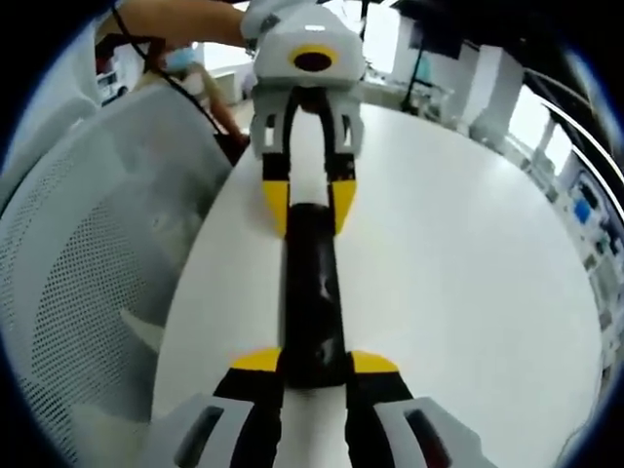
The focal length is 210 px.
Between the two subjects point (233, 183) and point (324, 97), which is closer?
point (324, 97)

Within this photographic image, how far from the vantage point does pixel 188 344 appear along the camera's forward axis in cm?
12.1

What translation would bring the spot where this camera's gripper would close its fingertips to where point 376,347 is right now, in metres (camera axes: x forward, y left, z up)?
(0.008, -0.036, -0.018)

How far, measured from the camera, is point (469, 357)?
12.9cm

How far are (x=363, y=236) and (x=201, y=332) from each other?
16.6 cm

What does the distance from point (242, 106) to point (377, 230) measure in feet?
11.42

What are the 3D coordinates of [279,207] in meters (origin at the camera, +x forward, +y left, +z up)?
(0.166, 0.028, 0.034)

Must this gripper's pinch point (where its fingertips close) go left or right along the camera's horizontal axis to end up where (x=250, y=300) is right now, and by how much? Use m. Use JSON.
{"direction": "left", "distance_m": 0.059}

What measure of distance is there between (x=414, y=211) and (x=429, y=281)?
0.10 metres

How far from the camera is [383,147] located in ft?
1.07

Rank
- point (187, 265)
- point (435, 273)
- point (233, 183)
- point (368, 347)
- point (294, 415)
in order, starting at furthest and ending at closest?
point (233, 183)
point (435, 273)
point (187, 265)
point (368, 347)
point (294, 415)

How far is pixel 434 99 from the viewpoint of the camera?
4.554 ft

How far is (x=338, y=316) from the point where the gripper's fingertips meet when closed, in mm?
13

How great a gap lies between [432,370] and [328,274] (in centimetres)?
11.9

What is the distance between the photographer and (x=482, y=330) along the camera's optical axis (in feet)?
0.47

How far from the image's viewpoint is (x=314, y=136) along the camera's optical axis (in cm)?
32.8

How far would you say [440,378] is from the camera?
12.0cm

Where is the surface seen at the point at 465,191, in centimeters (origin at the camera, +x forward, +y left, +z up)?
(28.4, -27.2, 10.2)

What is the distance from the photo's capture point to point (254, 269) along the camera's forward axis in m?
0.16

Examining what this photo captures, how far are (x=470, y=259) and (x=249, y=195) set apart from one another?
26.9cm

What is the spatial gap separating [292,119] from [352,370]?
0.617ft

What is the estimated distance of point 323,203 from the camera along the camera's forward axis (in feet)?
0.72

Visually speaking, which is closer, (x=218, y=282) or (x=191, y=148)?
(x=218, y=282)

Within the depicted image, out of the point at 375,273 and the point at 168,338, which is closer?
the point at 168,338

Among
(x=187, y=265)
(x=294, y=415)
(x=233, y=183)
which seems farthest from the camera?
(x=233, y=183)

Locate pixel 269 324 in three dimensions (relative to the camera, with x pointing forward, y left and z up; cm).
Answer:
(14.0, 3.1, -5.4)

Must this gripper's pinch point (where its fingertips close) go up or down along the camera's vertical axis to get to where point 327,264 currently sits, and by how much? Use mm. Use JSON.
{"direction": "up", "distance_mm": 43}
